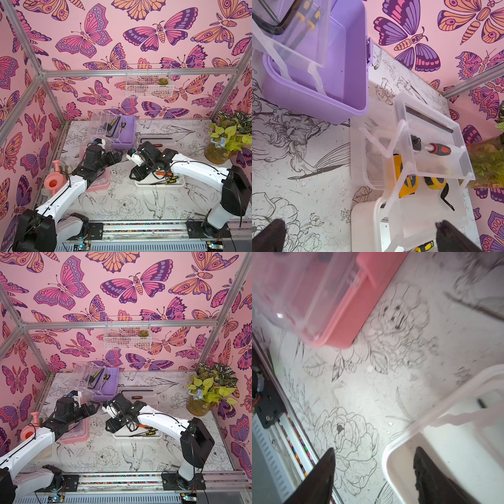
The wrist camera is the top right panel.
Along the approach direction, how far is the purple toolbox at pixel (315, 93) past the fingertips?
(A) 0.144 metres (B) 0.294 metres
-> (A) 0.144 metres
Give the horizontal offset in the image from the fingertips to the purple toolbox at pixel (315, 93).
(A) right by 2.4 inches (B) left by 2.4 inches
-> (B) left by 2.4 inches
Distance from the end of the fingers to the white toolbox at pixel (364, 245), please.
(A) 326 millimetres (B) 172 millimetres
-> (B) 172 millimetres
